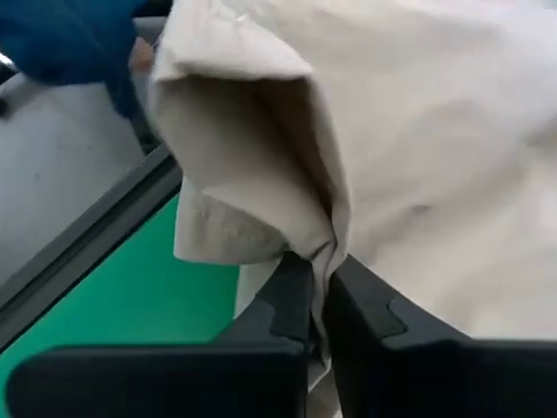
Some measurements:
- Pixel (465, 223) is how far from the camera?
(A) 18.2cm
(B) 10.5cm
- A
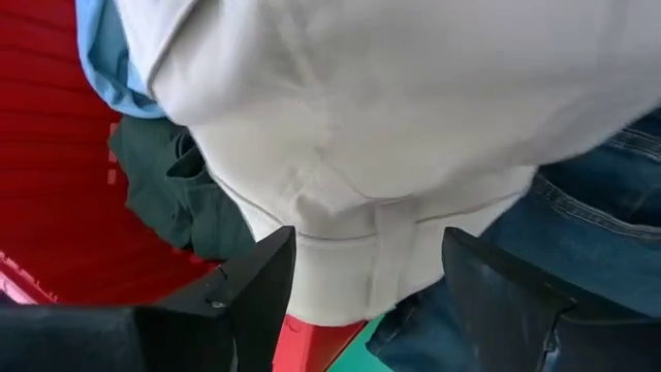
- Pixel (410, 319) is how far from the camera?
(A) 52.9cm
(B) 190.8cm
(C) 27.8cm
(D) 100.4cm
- C
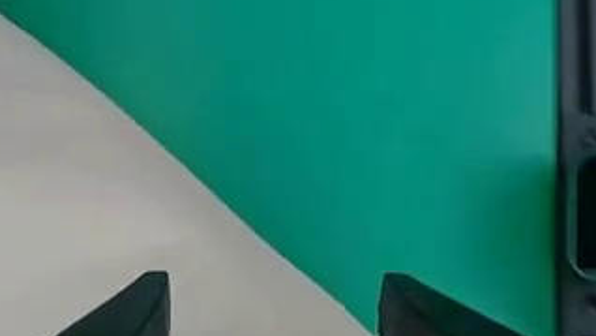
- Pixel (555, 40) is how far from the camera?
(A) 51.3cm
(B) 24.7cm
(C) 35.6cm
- B
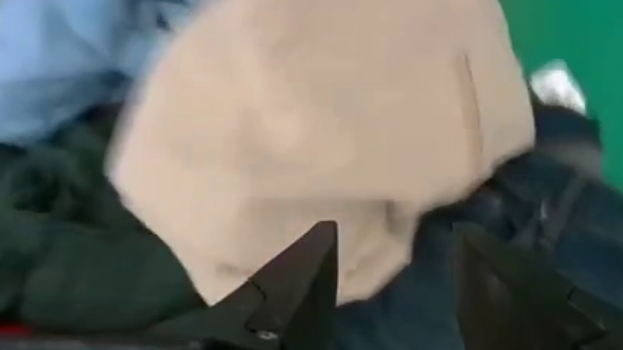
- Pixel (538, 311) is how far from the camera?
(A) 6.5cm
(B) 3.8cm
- A
